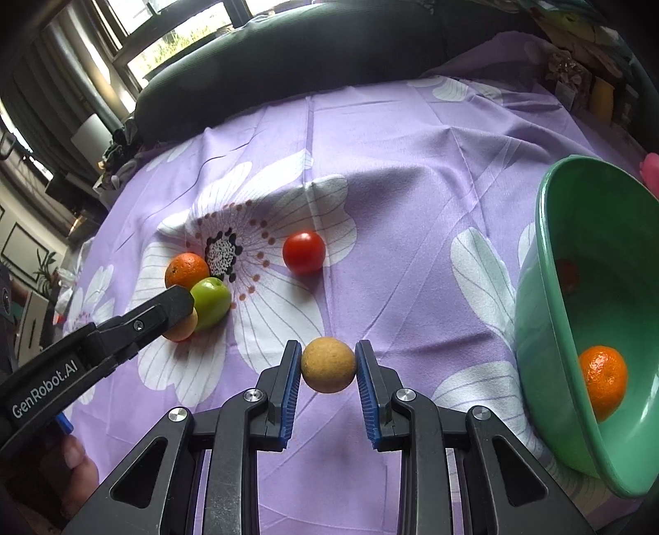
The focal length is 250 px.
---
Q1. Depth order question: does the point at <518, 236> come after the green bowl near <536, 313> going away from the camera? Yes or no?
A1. Yes.

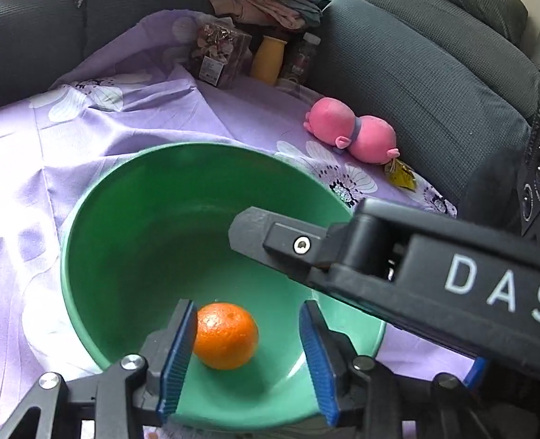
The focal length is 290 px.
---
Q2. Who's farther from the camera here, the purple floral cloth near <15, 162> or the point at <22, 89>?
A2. point at <22, 89>

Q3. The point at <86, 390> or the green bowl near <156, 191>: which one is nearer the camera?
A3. point at <86, 390>

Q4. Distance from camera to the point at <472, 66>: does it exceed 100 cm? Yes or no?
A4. No.

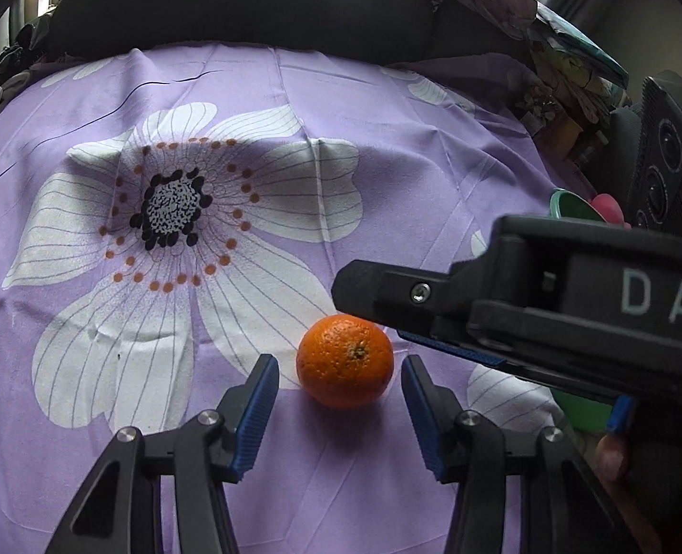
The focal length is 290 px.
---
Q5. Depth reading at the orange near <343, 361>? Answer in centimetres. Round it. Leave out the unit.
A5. 11

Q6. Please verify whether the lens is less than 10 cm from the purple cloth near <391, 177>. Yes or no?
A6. No.

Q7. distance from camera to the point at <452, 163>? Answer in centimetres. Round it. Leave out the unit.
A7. 26

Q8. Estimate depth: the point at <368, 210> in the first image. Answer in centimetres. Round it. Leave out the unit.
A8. 19

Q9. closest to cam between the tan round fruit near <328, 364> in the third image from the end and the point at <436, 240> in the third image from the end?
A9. tan round fruit near <328, 364> in the third image from the end

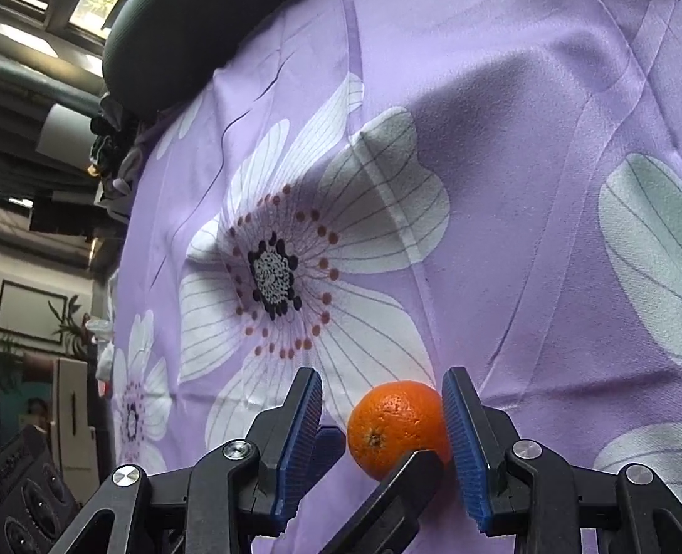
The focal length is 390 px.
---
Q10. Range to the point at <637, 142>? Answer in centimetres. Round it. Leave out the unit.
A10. 9

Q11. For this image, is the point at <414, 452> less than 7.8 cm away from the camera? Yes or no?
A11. No.

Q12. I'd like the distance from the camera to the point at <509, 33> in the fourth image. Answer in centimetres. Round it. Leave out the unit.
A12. 16

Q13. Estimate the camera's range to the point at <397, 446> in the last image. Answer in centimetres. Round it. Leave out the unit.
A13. 12

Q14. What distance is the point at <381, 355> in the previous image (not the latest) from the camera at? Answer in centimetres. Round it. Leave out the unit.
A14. 11

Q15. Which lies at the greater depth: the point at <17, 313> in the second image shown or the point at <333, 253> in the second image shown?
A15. point at <17, 313> in the second image shown

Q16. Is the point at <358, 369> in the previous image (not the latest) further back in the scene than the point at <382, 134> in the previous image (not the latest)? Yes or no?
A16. No.

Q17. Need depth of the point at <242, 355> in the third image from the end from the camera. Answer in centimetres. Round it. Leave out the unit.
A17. 15

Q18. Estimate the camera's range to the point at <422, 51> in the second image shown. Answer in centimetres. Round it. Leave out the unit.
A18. 56

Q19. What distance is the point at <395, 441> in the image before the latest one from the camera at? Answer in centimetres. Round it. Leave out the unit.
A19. 12

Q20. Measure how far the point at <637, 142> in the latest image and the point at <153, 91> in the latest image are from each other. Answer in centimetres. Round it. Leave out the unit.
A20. 69

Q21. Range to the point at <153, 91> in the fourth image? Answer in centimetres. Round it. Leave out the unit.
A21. 56

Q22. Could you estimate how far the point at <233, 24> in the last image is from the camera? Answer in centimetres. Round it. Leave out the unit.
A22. 44

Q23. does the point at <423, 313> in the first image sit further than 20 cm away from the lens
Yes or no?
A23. No.

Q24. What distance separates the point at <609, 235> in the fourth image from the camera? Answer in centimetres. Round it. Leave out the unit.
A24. 9

